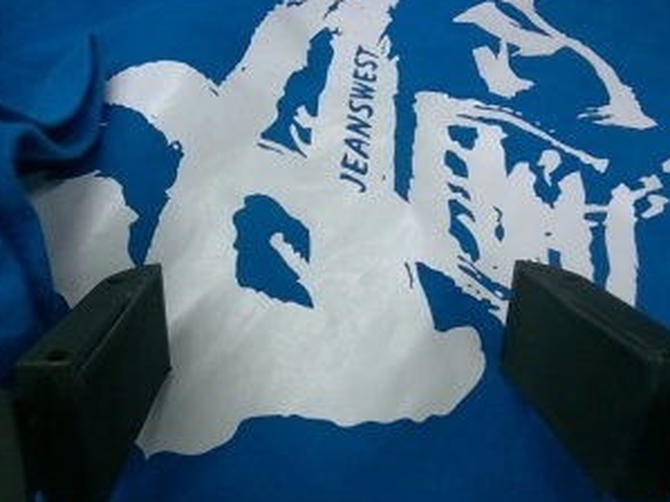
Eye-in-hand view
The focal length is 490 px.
Depth reading at the surface at 97,265, in m?
Answer:
0.11 meters
Determine the distance from the surface at 384,66 to the surface at 590,294. Give it in m.
Answer:
0.11 meters
What's nearer the camera in this picture, the surface at 384,66 or the surface at 568,312?
Answer:
The surface at 568,312
